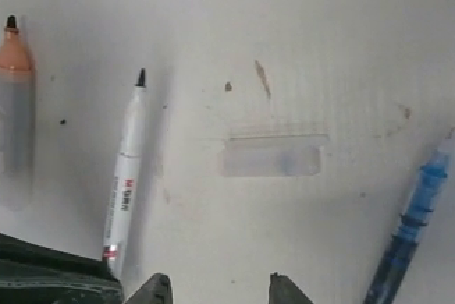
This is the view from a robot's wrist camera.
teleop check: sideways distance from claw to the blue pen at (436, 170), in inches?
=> Right: 2.7 inches
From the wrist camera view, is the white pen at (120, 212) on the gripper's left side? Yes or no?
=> Yes
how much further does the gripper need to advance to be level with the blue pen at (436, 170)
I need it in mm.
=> 42 millimetres
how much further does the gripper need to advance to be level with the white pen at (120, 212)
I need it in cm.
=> 7.9 centimetres
